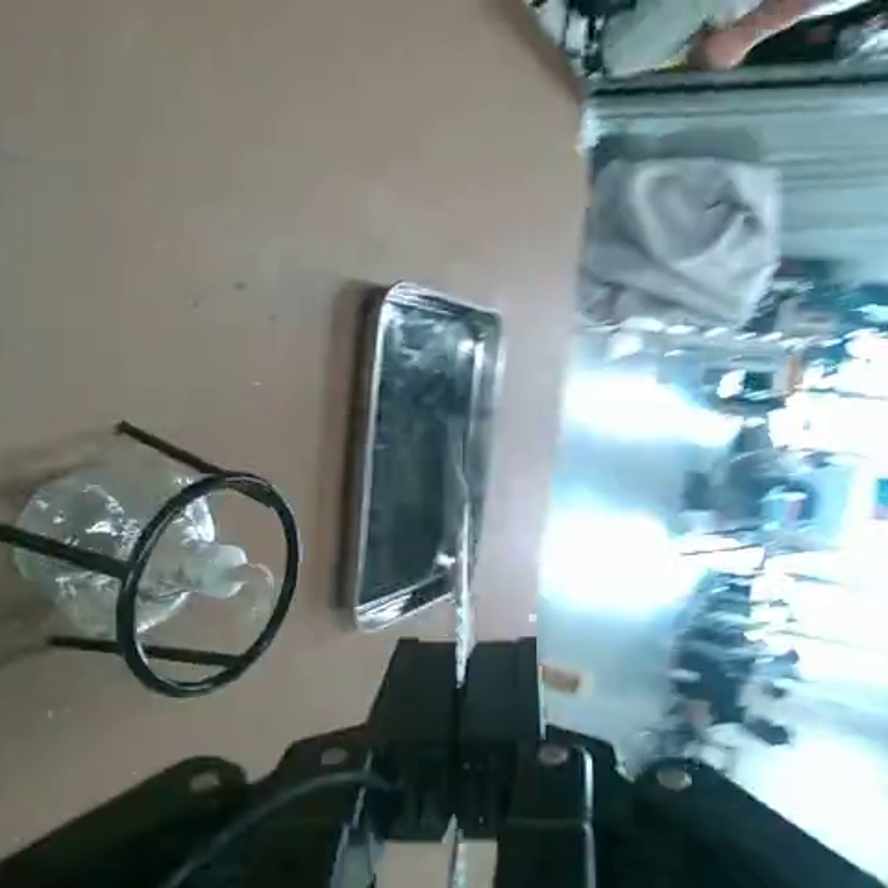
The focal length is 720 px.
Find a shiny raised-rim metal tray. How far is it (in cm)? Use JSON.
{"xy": [430, 350], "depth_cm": 60.2}
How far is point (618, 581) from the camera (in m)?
4.66
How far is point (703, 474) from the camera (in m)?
5.86
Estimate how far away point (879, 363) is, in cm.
542.7
